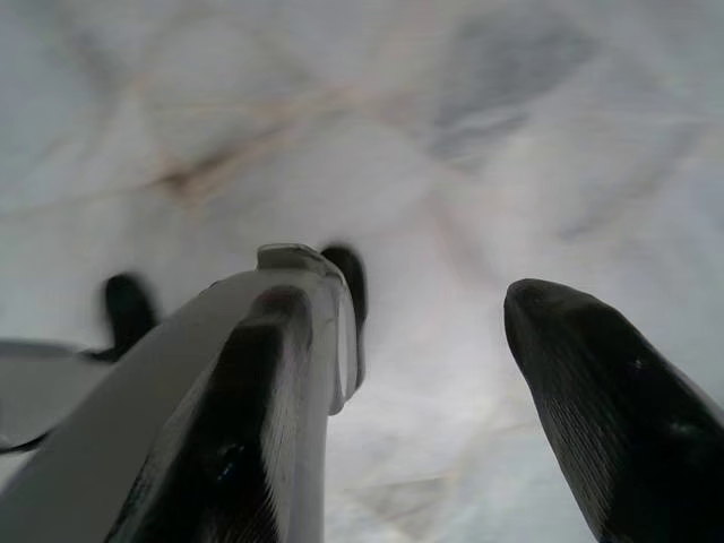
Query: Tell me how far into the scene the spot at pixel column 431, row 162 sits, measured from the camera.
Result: I'd say 0.630 m.
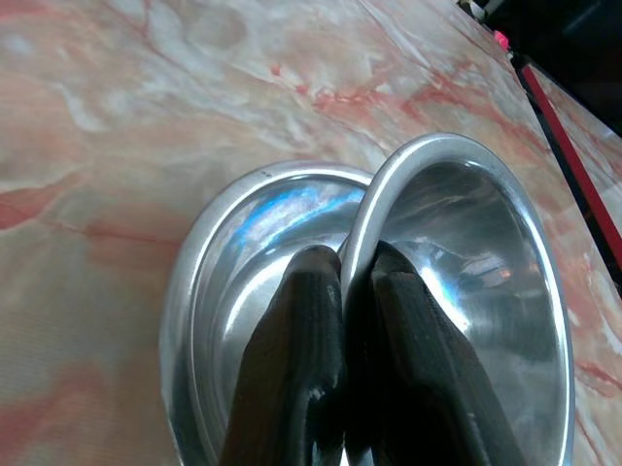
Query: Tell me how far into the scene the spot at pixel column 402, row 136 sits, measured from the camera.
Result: I'd say 0.346 m.
